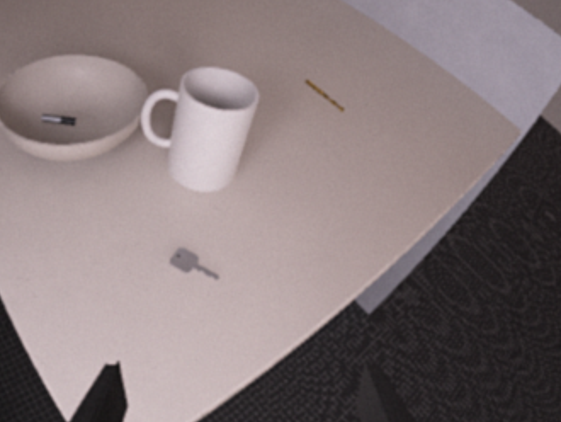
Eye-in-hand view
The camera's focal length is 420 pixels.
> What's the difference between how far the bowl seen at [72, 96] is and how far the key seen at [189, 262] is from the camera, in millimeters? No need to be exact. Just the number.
92
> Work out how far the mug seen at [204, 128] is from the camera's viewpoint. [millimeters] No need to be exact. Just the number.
401
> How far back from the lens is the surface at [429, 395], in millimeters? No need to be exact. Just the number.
1386
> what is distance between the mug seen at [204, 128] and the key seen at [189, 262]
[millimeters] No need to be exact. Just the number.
132
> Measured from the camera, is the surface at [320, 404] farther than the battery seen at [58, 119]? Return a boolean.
true
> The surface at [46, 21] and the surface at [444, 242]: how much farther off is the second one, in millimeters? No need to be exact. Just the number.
1350
